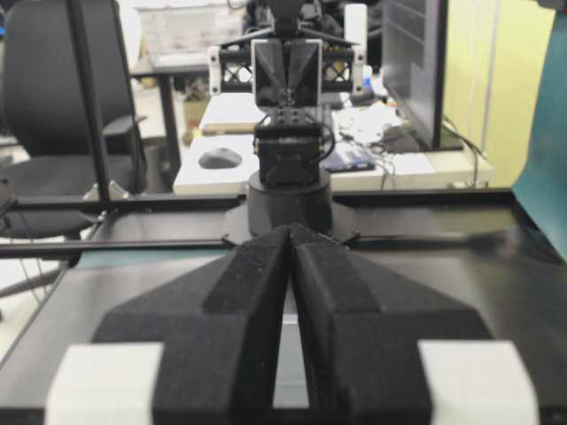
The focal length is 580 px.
### In this picture, how far from the camera is the surface at (x=336, y=52) in mm? Digits only.
598

### For this image, determine the depth of the surface at (x=458, y=398). Give it in mm. Digits only.
79

### Is the surface at (x=238, y=291) less than 190 mm out from the lens? Write 1 for yes and 0 for no.
1

